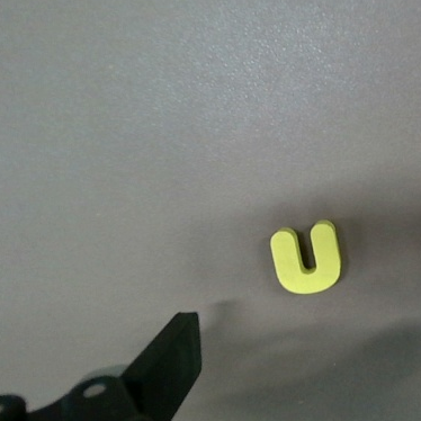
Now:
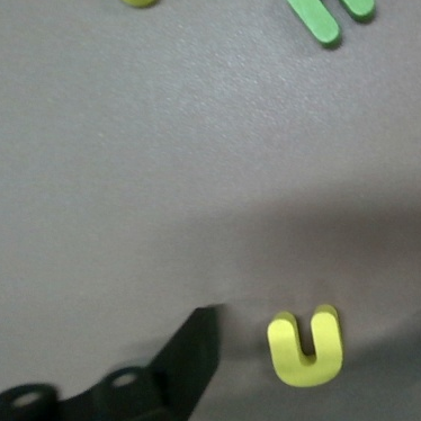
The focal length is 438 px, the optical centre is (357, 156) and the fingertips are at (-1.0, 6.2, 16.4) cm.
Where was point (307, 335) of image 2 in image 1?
[307, 248]
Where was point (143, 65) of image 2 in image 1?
[149, 0]
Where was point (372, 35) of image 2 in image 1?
out of view
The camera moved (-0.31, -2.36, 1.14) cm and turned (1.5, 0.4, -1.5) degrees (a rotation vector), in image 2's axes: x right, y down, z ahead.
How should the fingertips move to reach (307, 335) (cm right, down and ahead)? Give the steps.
In image 1: (307, 248)
Lens distortion: small
With the camera's turn undone = (307, 248) rotated by (-1.5, -0.4, 1.5) degrees = (301, 259)
Shift in y = 259 − 335 = -76 px
Pixels from centre = 259 − 156 = 103 px
Depth = (focal length × move down − pixels from centre × move ahead) / shift = (438 × (-2.36) − 103 × 1.14) / (-76) = (-1033.68 − 117.42) / (-76) = -1151.1 / (-76) = 15.1 cm
Right of the camera = (x − centre x) × depth / focal length = (307 − 357) × 15.1 / 438 = -1.7 cm
Down from the camera = (y − centre y) × depth / focal length = (335 − 156) × 15.1 / 438 = 6.2 cm
Offset = (right, down, depth) − fingertips = (-1.7, 6.2, 15.1) − (-1.0, 6.2, 16.4) = (-0.7, 0.0, -1.3) cm
Between the fingers? yes
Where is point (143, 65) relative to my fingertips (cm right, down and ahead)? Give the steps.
In image 1: (149, 0)
Lens distortion: small
With the camera's turn undone = (149, 0) rotated by (-1.5, -0.4, 1.5) degrees = (151, 7)
Shift in y = 7 − 65 = -58 px
Pixels from centre = 7 − 156 = -149 px
Depth = (focal length × move down − pixels from centre × move ahead) / shift = (438 × (-2.36) − (-149) × 1.14) / (-58) = (-1033.68 − (-169.86)) / (-58) = -863.82 / (-58) = 14.9 cm
Right of the camera = (x − centre x) × depth / focal length = (143 − 357) × 14.9 / 438 = -7.3 cm
Down from the camera = (y − centre y) × depth / focal length = (65 − 156) × 14.9 / 438 = -3.1 cm
Offset = (right, down, depth) − fingertips = (-7.3, -3.1, 14.9) − (-1.0, 6.2, 16.4) = (-6.3, -9.3, -1.5) cm
Between the fingers? no
